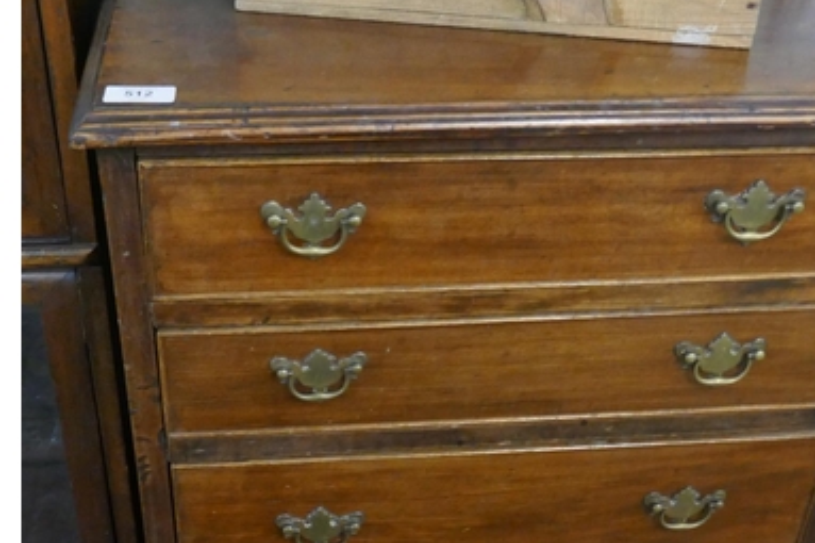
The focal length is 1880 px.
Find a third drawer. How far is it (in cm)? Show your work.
Location: (488, 520)
Edges: (181, 539), (807, 501)
Apparent size = √((807 − 181)² + (539 − 501)²) = 627 px
Actual size ≈ 47.7 cm
Distance = focal length × actual size ÷ apparent size = 1880 × 47.7 ÷ 627 = 143.0 cm
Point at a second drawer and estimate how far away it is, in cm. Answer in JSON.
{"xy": [505, 369], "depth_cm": 135.0}
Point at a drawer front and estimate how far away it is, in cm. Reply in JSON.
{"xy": [511, 220], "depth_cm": 128.4}
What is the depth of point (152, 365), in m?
1.299
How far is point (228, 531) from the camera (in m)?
1.388
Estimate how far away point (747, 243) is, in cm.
131.7
